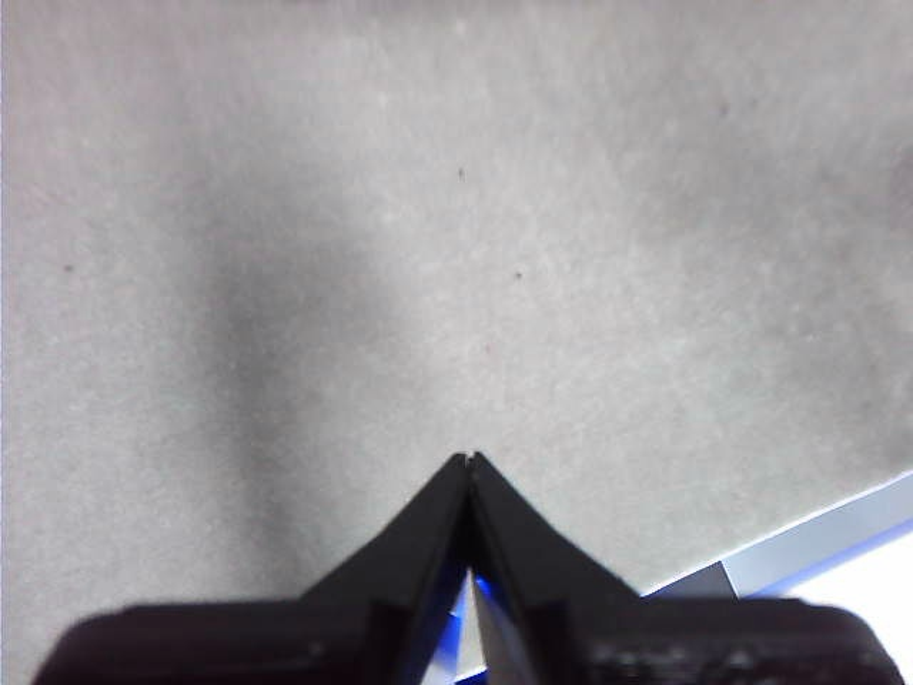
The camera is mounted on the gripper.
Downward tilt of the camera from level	71°
